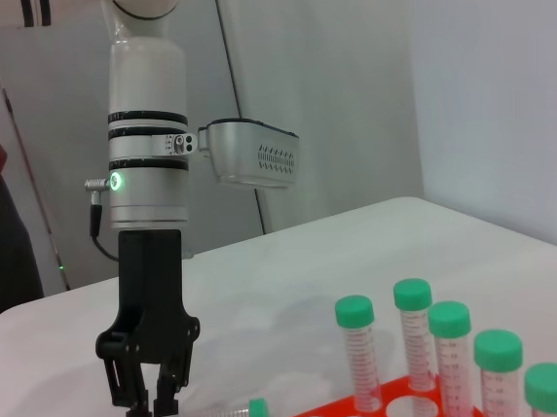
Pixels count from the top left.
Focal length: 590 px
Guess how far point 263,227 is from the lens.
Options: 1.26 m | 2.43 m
2.43 m
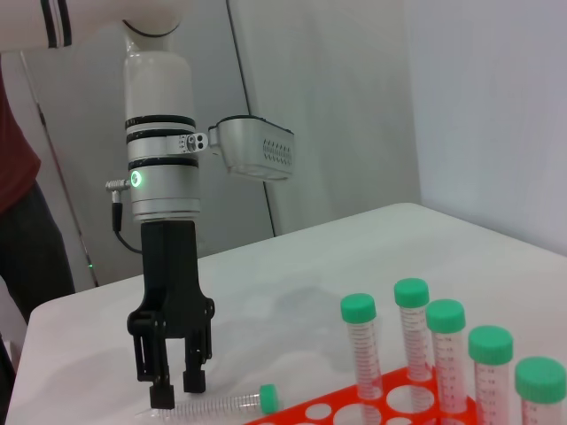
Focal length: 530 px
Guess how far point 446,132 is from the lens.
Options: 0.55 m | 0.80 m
0.80 m
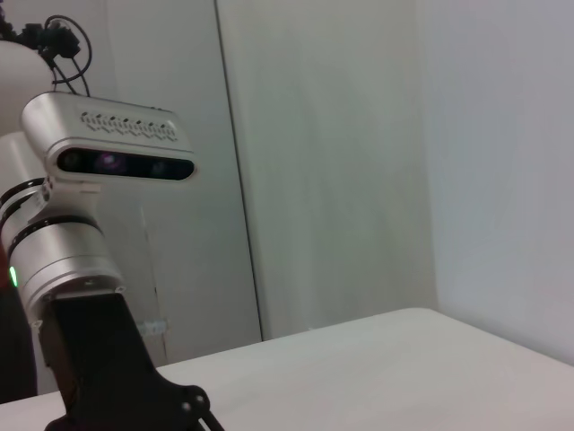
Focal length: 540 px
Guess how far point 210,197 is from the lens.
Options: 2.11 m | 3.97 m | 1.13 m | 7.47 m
2.11 m
